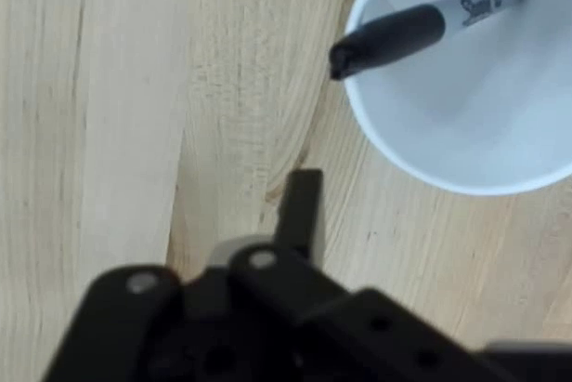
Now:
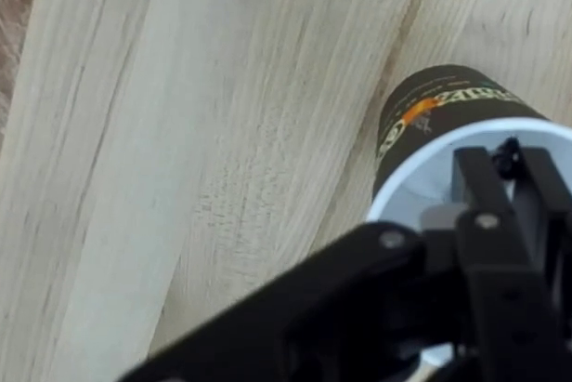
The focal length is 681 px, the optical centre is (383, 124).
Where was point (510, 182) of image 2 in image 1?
moved
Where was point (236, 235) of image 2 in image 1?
[237, 104]
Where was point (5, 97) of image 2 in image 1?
out of view
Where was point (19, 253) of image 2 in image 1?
[25, 141]
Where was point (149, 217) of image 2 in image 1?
[146, 93]
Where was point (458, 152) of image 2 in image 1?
moved
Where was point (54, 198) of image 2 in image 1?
[46, 82]
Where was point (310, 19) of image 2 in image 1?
out of view
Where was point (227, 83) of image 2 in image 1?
out of view
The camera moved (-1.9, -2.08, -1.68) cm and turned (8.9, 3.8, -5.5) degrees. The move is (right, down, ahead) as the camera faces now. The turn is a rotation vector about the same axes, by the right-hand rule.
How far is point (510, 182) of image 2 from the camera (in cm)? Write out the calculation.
Match in image 1: it moved, so can't triangulate
Estimated depth ~ 16.8 cm
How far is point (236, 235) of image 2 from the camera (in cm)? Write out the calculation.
Match in image 1: (237, 104)
Lens distortion: small
Corrected for the turn = (237, 104) rotated by (-8.9, -3.8, 5.5) degrees = (185, 194)
Parallax in x = 185 - 236 = -51 px
Pixels from centre = 185 - 383 = -198 px
Depth = (focal length * move right - pixels from centre * move ahead) / parallax = (681 * (-1.9) - (-198) * (-1.68)) / (-51) = (-1293.9 - 332.64) / (-51) = -1626.54 / (-51) = 31.9 cm
